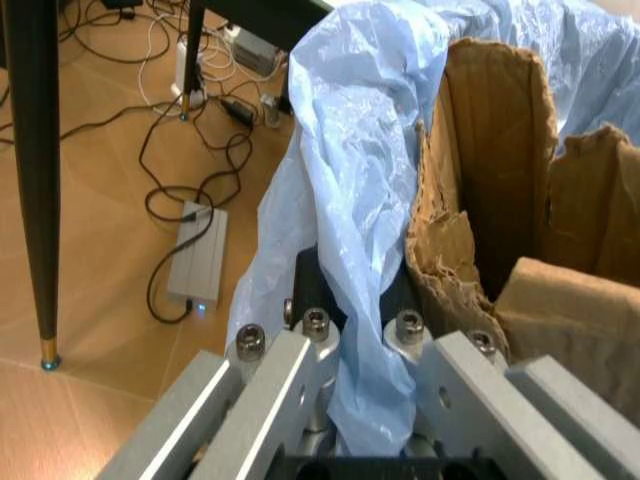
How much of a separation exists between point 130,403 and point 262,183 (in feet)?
2.243

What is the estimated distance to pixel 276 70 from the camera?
60.88 inches

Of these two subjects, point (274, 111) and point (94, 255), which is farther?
point (274, 111)

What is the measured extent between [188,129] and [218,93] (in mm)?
231

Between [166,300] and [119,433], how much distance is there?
263 millimetres

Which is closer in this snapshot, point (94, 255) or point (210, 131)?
point (94, 255)

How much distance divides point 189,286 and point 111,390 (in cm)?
25.1

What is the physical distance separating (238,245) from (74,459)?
22.14 inches

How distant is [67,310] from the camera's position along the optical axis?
2.566 ft

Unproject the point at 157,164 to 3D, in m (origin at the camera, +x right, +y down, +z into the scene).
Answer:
(-0.536, -0.195, 1.080)

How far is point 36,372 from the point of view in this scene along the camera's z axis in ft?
2.312

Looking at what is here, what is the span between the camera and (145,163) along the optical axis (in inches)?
41.90

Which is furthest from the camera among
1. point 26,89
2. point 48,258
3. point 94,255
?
point 94,255

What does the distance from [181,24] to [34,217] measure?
1.249 m

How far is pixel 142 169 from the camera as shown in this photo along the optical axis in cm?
105.0

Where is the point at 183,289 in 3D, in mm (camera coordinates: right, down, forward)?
(-361, 95, 870)

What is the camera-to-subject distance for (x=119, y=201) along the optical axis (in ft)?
3.168

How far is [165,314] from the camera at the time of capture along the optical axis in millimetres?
864

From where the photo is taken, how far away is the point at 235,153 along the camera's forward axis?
1.239 m

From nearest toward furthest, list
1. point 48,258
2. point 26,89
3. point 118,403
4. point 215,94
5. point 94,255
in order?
point 26,89 < point 48,258 < point 118,403 < point 94,255 < point 215,94

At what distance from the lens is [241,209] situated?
3.689 ft

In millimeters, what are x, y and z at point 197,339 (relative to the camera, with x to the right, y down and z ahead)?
(-321, 194, 863)

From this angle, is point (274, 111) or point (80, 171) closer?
point (80, 171)
